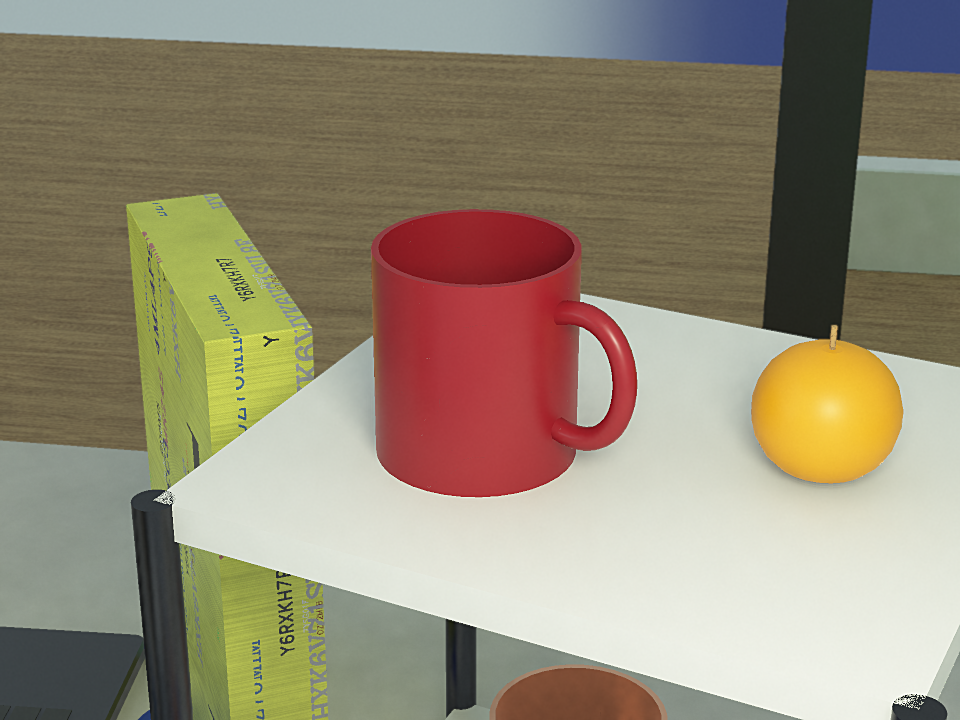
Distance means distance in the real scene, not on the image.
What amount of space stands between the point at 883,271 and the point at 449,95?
1555 millimetres

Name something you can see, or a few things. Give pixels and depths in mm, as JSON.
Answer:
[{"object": "mug", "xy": [485, 353], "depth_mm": 722}]

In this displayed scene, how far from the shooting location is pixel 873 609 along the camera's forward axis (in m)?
0.68

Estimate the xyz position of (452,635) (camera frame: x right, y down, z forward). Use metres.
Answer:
(-0.016, 0.162, 1.062)

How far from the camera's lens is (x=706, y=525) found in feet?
2.39

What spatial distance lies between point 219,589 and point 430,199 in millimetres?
3307

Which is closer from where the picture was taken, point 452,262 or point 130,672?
point 452,262

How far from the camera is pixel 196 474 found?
76.7cm

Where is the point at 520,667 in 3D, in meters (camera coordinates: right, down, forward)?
(0.026, 0.196, 1.153)

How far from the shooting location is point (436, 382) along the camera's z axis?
0.73 meters

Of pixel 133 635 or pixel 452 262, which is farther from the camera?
pixel 133 635

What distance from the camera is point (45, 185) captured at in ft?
14.04

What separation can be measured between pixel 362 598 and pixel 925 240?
9.061 feet

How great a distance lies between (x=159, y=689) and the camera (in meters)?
0.78

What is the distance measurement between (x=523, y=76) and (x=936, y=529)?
4.46 m

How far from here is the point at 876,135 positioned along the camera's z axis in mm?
4630

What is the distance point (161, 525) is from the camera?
74.3cm
